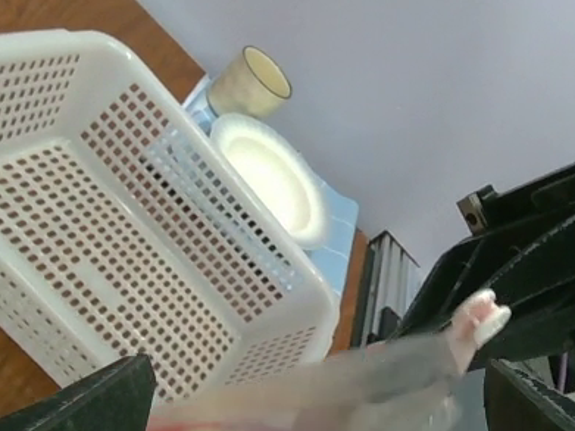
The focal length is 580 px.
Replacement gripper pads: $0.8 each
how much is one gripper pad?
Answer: $0.8
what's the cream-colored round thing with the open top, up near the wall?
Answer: A cup
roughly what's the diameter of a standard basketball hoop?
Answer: About 46 cm (18 inches)
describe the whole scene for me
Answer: A white perforated plastic basket sits on a brown surface, with a plate and a cup on a light blue cloth beside it. A plain pale wall is behind them. Dark gripper parts come in from the right and bottom, with a blurry pinkish, translucent item close to the camera.
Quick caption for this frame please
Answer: A wrist camera looks down at a tabletop with kitchen-type items while a blurry object sits close to the lens near the dark gripper.
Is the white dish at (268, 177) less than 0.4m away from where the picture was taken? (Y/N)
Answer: N
